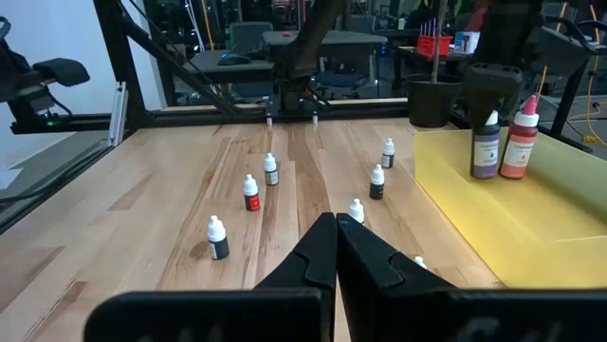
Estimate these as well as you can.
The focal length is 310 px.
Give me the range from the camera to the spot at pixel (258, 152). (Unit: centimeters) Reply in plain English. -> In camera coordinates, the spot at pixel (258, 152) has a depth of 57.7 cm.
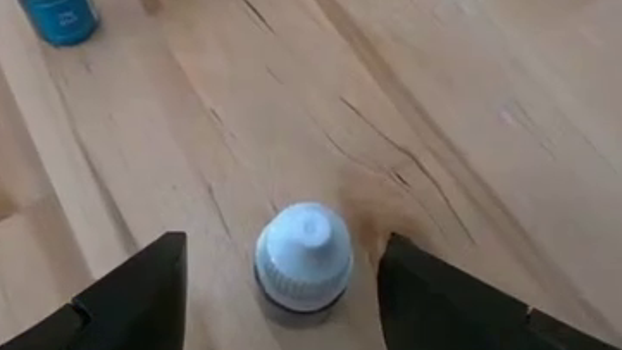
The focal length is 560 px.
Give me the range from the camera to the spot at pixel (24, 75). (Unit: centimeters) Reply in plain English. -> In camera coordinates, the spot at pixel (24, 75) has a depth of 14.6 cm.
